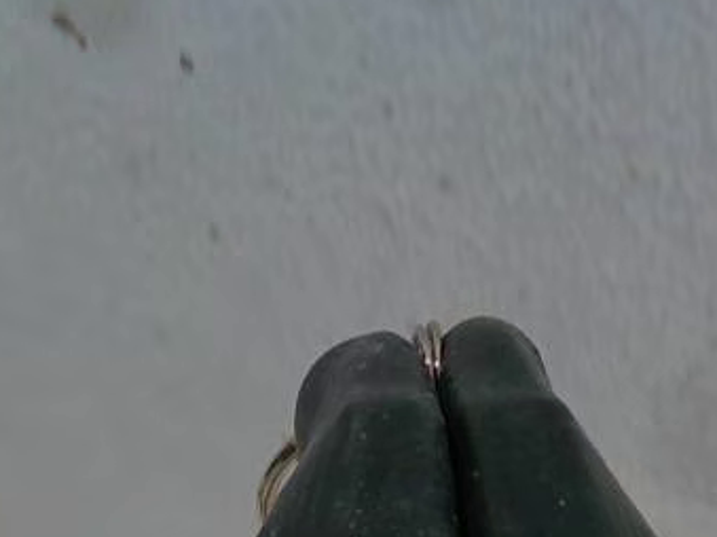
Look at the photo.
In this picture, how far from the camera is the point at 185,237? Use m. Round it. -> approximately 0.19 meters
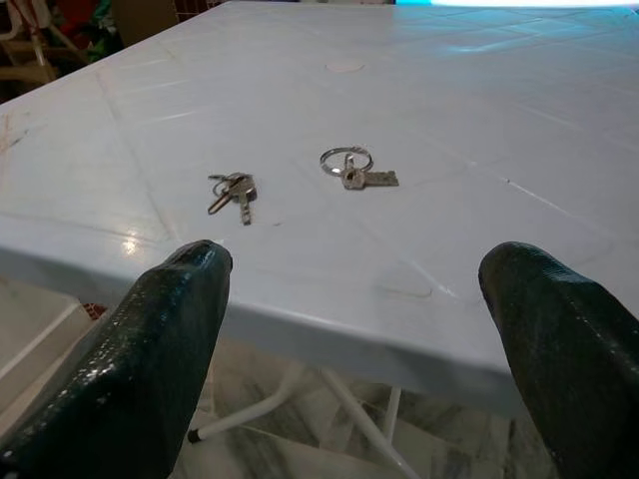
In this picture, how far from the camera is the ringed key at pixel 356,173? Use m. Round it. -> approximately 0.31 meters
